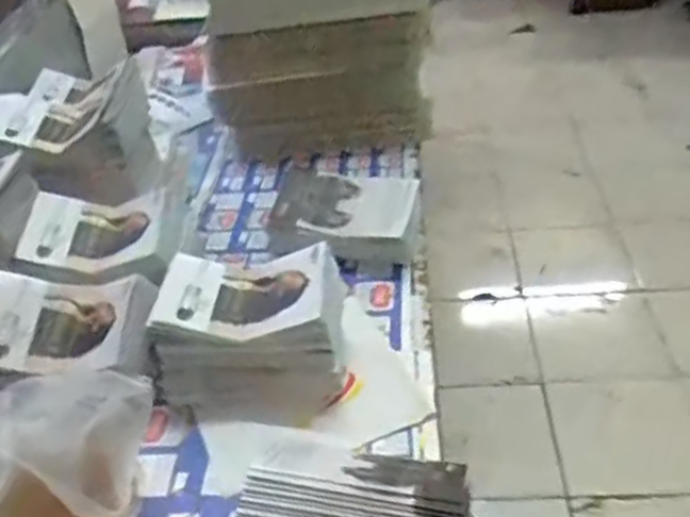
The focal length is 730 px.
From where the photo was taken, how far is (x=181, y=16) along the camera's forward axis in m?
1.601

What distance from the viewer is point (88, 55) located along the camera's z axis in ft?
5.250

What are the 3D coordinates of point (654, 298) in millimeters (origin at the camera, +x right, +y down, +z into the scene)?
(760, 98, 1805)

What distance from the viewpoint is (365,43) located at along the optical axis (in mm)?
1062

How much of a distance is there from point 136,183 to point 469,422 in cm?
100.7

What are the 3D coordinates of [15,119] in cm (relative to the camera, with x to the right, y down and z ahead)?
(-42.4, -17.9, 94.4)

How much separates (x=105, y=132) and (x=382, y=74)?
0.412m

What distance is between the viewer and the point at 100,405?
2.006 ft

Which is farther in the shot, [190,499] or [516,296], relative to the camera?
[516,296]

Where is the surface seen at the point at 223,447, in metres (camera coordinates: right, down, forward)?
(-0.121, 0.187, 0.726)

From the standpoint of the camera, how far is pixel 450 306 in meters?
1.915

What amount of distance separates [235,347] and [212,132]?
2.078 feet

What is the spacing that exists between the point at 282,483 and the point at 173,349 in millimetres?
201

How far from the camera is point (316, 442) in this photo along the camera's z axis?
70.1cm

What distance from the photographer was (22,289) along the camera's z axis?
2.532 ft

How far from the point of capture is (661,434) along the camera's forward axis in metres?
1.601

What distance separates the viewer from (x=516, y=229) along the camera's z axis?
2.150 m

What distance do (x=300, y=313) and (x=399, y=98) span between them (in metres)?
0.539

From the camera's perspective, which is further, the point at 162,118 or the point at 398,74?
the point at 162,118

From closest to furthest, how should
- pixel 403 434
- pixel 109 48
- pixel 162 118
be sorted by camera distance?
pixel 403 434, pixel 162 118, pixel 109 48

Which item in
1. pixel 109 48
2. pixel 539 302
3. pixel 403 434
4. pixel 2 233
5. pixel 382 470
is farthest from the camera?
pixel 539 302

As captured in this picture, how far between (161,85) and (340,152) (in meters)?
0.555

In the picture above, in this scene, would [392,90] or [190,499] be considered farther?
[392,90]
